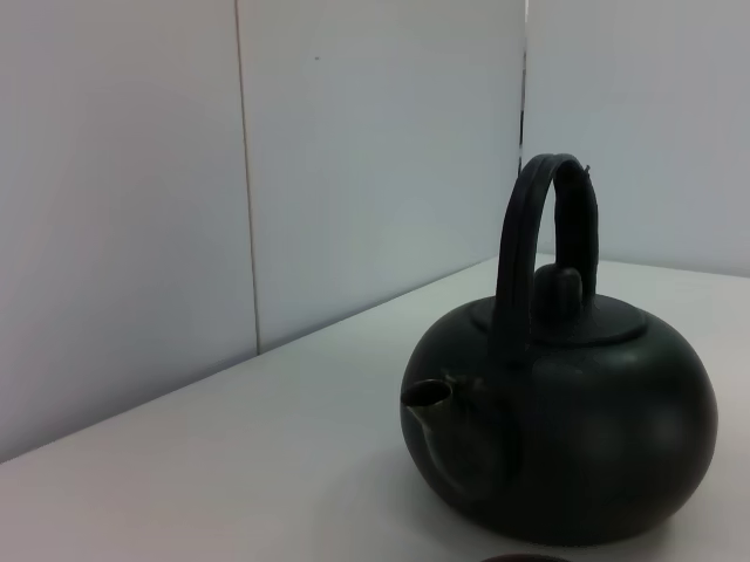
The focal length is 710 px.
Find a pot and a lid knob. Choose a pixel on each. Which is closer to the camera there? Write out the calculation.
Pot: at (563, 433), depth ≈ 26.7 cm
Lid knob: at (567, 285), depth ≈ 30.0 cm
Compare the depths: 26.7 < 30.0
Answer: pot
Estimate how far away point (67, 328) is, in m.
0.411
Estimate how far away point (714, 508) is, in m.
0.321
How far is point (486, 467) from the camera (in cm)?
26.6
